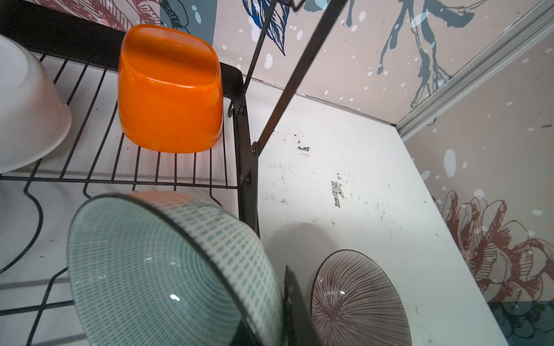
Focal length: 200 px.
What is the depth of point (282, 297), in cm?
7.1
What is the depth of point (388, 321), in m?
0.205
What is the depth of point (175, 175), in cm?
21.8
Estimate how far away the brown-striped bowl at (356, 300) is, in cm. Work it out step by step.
Real size ≈ 9.4 cm
Edges: (310, 297), (399, 297)
Apparent size = 399 - 310 = 89 px
Depth = focal length * real size / apparent size = 200 * 9.4 / 89 = 21.1 cm
